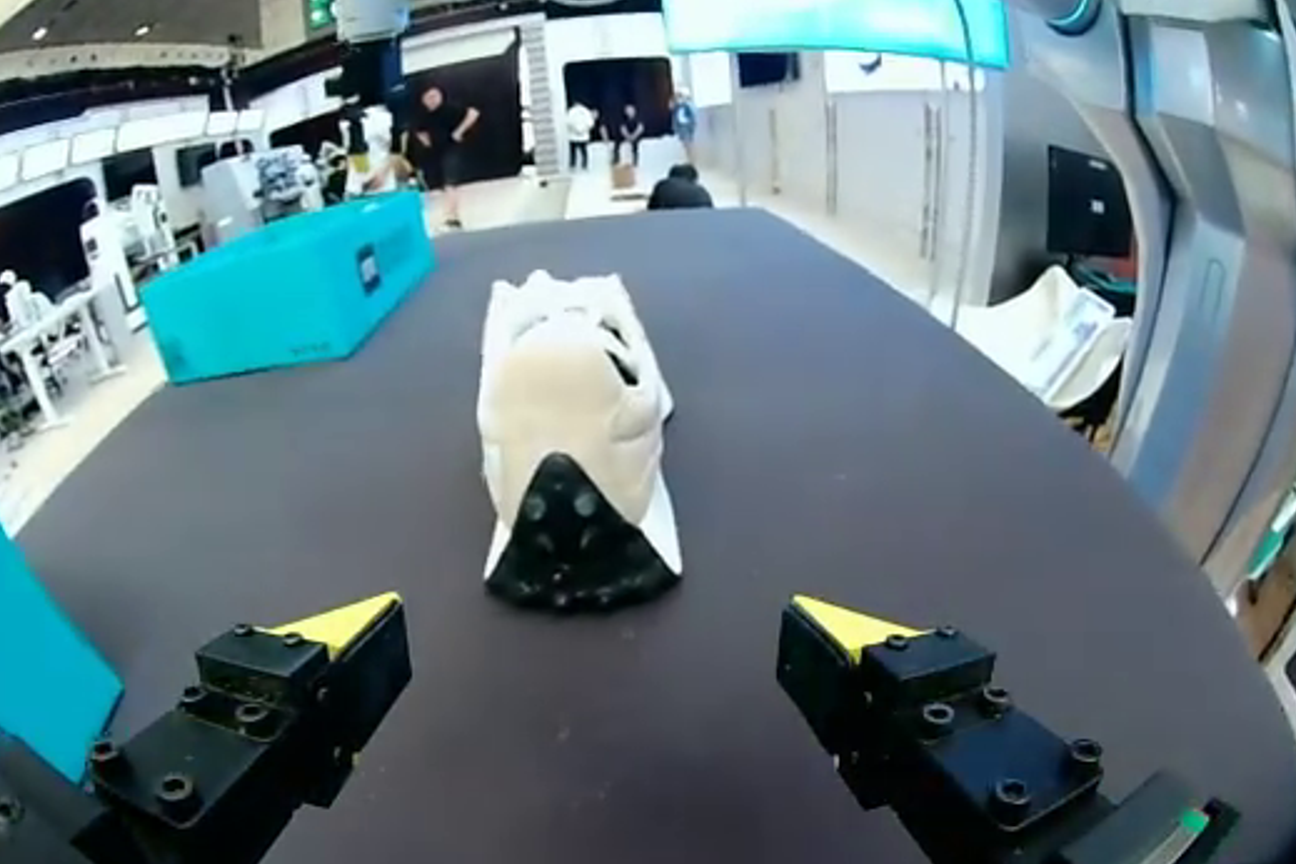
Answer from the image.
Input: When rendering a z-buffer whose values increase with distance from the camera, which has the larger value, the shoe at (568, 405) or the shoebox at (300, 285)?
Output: the shoebox
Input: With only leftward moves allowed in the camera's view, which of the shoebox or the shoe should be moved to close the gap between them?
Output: the shoe
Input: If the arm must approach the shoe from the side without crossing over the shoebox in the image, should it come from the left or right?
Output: right
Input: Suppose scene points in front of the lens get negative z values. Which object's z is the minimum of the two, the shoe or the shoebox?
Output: the shoebox
